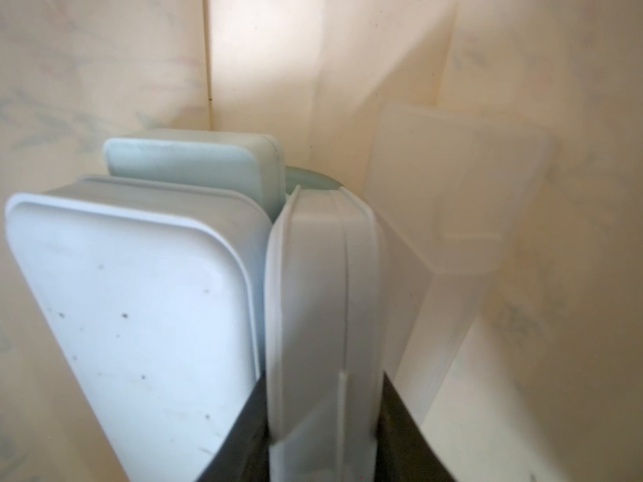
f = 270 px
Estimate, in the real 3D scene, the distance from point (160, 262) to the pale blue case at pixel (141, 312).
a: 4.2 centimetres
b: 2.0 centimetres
b: 2.0 centimetres
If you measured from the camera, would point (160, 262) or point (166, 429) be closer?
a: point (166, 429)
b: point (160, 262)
b: point (160, 262)
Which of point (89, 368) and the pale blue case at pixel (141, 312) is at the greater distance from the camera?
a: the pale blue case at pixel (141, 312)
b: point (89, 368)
b: point (89, 368)
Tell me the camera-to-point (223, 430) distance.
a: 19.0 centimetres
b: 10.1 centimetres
b: 10.1 centimetres
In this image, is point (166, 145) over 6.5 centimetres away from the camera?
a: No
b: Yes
b: Yes
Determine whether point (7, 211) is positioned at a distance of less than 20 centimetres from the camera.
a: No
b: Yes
b: Yes
